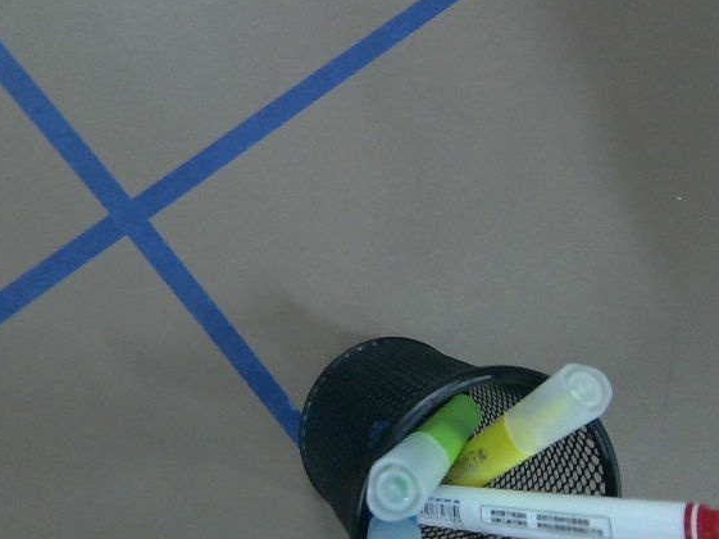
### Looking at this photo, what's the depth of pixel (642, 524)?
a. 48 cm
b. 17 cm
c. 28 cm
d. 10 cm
b. 17 cm

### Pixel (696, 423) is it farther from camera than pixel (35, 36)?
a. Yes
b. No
a. Yes

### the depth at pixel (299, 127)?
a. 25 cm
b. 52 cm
a. 25 cm

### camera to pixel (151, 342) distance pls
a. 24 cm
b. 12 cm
a. 24 cm

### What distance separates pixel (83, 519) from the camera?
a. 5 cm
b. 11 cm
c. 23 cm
c. 23 cm

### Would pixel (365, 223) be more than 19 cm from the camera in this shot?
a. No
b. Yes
b. Yes

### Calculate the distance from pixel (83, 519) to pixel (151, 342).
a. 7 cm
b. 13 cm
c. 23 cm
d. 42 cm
a. 7 cm

